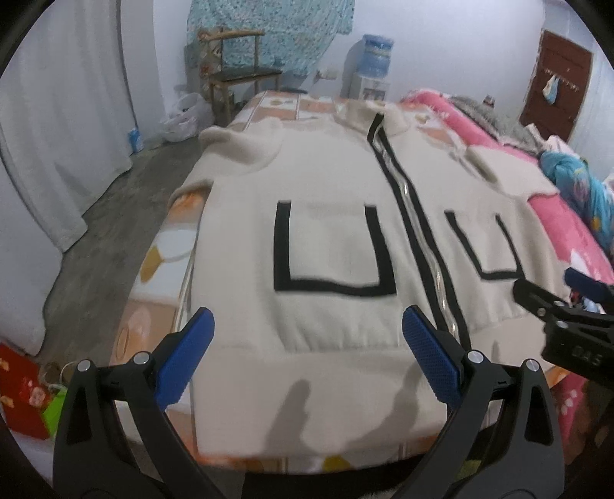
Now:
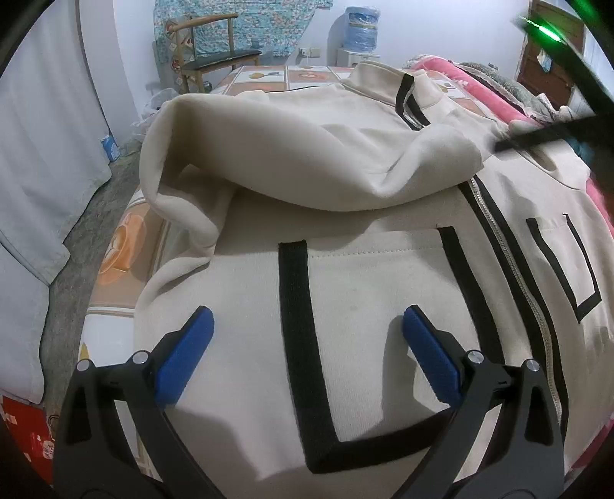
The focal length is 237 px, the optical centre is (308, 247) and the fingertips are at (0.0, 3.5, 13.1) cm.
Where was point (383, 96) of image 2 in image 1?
[360, 128]
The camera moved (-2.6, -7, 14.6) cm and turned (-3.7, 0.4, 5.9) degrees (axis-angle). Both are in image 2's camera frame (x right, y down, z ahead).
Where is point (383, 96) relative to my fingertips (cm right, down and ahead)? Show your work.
Match in image 1: (360, 128)
Lens distortion: too large to triangulate
Depth: about 24.4 cm
Right of the camera: about 9.5 cm
Down from the camera: about -19.0 cm
From the fingertips = (right, down, depth) - fingertips = (9.5, -19.0, 24.4) - (0.0, 3.5, 13.1) = (9.5, -22.5, 11.3) cm
Between the fingers? no
